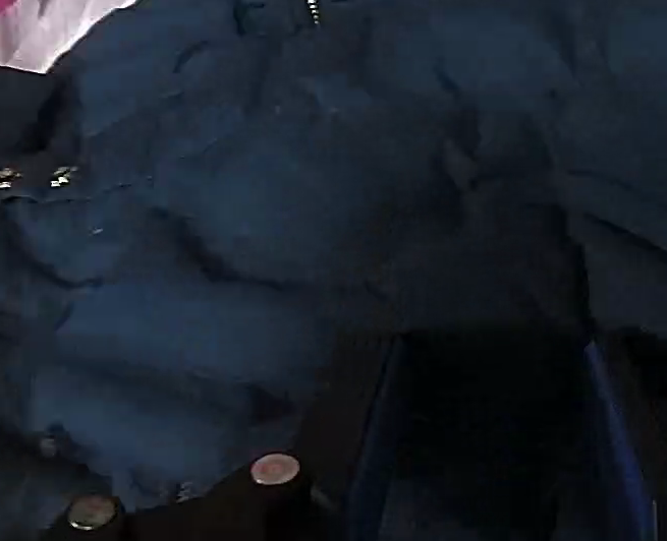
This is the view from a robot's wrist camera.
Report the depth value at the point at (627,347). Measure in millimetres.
118 mm
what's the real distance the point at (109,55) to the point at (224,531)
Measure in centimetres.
31.6 cm
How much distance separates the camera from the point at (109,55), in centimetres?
33.1 cm
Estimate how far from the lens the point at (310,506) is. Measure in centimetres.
8.7 cm
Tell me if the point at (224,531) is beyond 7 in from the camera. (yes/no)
no
